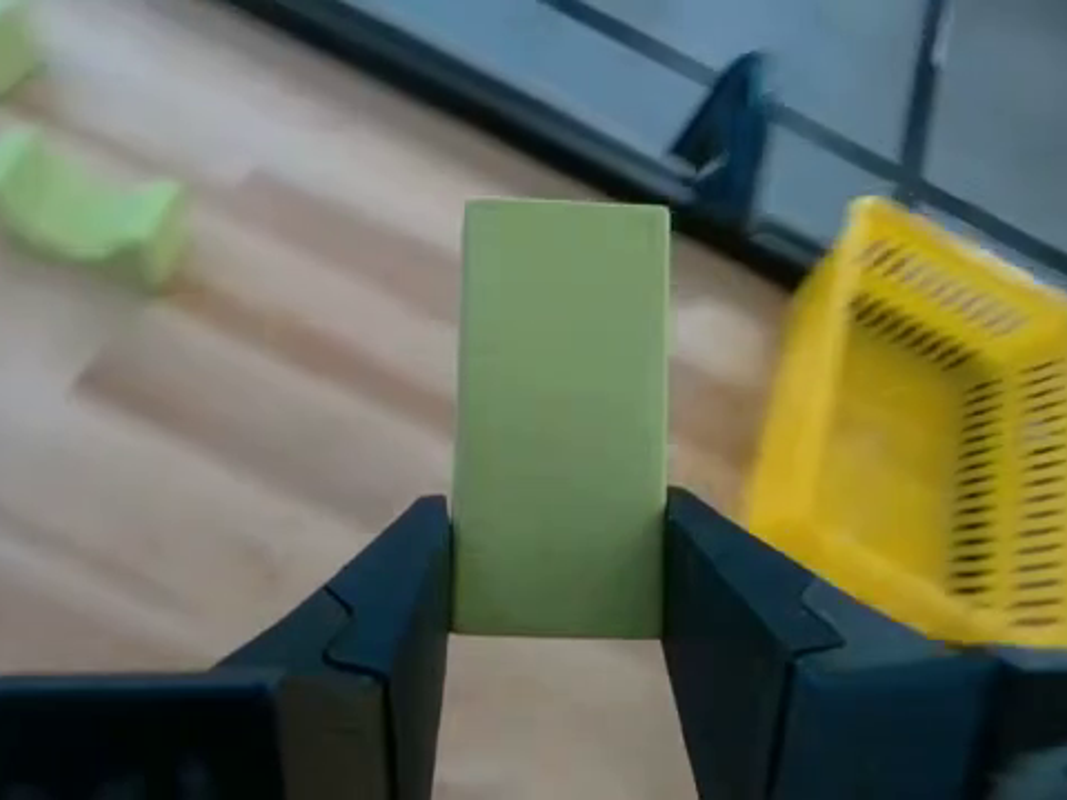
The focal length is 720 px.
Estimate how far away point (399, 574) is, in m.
0.08
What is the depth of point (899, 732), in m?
0.05
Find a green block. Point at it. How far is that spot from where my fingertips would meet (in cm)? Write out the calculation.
Where the fingertips would meet: pixel (547, 524), depth ≈ 10.9 cm
Green block: pixel (561, 425), depth ≈ 10.0 cm
Ahead = object depth - fingertip depth = 10.0 - 10.9 = -0.9 cm
Right of the fingertips ≈ 0.1 cm
Down from the fingertips ≈ -1.5 cm
Straight-line distance = √(ahead² + right² + down²) = √((-0.9)² + 0.1² + (-1.5)²) = 1.8 cm
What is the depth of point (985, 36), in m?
2.17
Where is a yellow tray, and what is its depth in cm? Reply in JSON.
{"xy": [932, 474], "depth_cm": 30.8}
